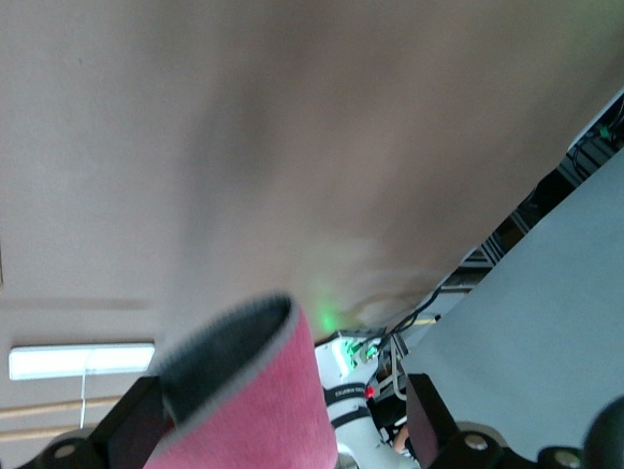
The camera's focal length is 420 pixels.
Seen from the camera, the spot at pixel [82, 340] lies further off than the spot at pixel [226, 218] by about one hundred forty-five millimetres.
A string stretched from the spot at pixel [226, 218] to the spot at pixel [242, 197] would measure forty-nine millimetres.
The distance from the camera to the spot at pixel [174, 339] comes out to eight hundred fifty millimetres.
